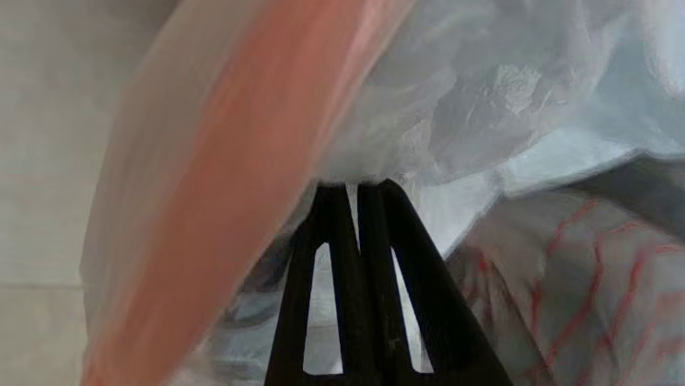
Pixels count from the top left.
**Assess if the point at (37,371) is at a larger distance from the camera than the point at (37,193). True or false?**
true

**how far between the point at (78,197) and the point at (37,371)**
0.149 meters

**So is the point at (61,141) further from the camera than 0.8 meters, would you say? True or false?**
false

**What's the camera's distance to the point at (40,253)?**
0.377 meters

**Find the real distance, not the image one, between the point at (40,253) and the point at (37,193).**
0.046 meters

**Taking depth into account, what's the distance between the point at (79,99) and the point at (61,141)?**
0.029 meters

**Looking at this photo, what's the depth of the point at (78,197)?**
0.372 meters

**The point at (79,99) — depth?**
0.345 meters

